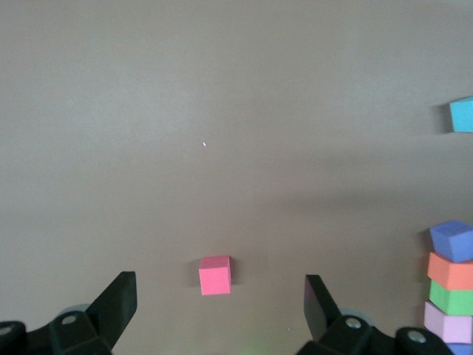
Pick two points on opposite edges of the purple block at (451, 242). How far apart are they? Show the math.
True span ≈ 8.6 cm
Opposite edges: (451, 221), (451, 260)
Apparent span = 260 − 221 = 39 px
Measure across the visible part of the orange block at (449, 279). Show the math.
True span ≈ 6.1 cm
Opposite edges: (447, 289), (453, 262)
Apparent span = √((453 − 447)² + (289 − 262)²) = 28 px
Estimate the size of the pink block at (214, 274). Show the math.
True span ≈ 7.7 cm
Opposite edges: (213, 257), (216, 293)
Apparent span = √((216 − 213)² + (293 − 257)²) = 36 px
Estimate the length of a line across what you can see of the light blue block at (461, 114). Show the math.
True span ≈ 6.3 cm
Opposite edges: (461, 100), (461, 132)
Apparent span = 132 − 100 = 32 px
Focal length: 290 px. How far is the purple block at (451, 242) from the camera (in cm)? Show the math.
Depth = focal length × true span ÷ apparent span = 290 × 8.6 ÷ 39 = 63.9 cm
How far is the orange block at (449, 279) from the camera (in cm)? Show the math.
Depth = focal length × true span ÷ apparent span = 290 × 6.1 ÷ 28 = 63.2 cm
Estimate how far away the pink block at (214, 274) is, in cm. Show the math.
Depth = focal length × true span ÷ apparent span = 290 × 7.7 ÷ 36 = 62.0 cm
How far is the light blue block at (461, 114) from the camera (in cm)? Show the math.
Depth = focal length × true span ÷ apparent span = 290 × 6.3 ÷ 32 = 57.1 cm
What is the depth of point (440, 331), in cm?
63.9
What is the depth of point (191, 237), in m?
0.64
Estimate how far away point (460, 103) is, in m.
0.57
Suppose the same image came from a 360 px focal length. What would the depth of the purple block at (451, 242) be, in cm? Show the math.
Depth = focal length × true span ÷ apparent span = 360 × 8.6 ÷ 39 = 79.4 cm
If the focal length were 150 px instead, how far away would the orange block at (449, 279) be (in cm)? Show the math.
Depth = focal length × true span ÷ apparent span = 150 × 6.1 ÷ 28 = 32.7 cm
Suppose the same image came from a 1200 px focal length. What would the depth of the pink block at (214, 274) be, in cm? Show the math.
Depth = focal length × true span ÷ apparent span = 1200 × 7.7 ÷ 36 = 256.7 cm
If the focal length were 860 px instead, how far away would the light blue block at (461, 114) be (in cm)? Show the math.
Depth = focal length × true span ÷ apparent span = 860 × 6.3 ÷ 32 = 169.3 cm
